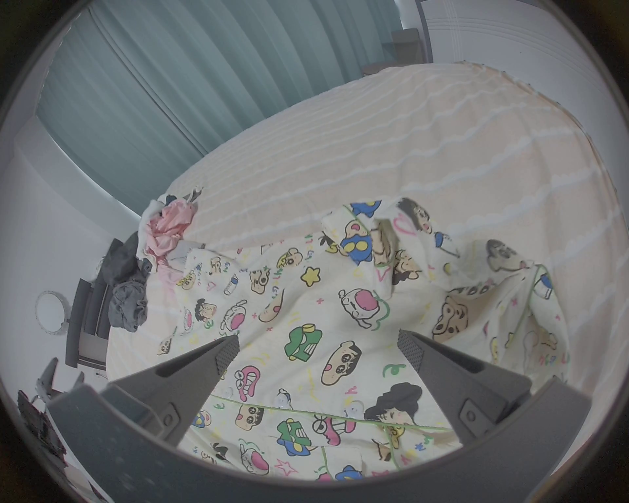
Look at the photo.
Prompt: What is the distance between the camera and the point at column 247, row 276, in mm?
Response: 253 mm.

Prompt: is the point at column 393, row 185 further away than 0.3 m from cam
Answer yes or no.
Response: No.

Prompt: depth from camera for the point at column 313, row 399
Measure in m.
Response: 0.138 m.

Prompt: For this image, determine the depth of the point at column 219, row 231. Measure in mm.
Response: 372 mm.

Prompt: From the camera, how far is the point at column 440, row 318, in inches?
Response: 4.6 in.

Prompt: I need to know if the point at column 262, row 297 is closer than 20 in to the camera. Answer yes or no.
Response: Yes.

